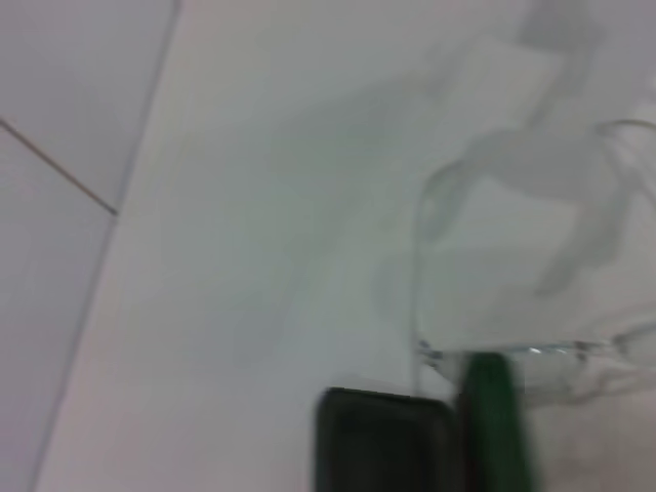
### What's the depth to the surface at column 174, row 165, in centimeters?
Estimated at 47 cm.

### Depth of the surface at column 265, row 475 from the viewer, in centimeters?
About 32 cm from the camera.

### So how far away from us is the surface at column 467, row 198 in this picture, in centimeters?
35 cm from the camera.

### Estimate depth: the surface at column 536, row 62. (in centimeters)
I'd estimate 37 cm.

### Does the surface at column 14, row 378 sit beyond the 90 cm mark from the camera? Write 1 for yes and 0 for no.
0

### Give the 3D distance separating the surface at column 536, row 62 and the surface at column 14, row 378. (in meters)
Somewhere around 0.36 m.

